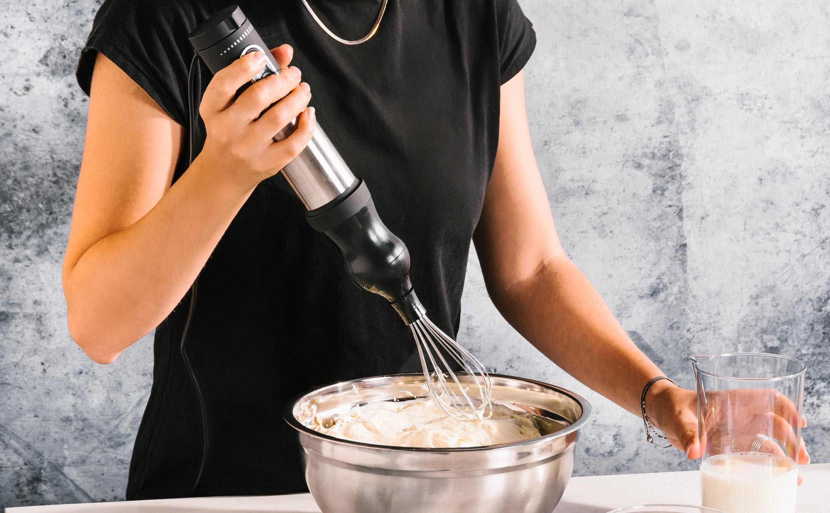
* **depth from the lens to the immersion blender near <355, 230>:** 91.3 cm.
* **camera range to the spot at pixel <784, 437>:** 89.6 cm.
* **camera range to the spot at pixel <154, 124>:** 105.5 cm.
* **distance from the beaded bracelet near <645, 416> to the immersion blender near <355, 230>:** 34.9 cm.
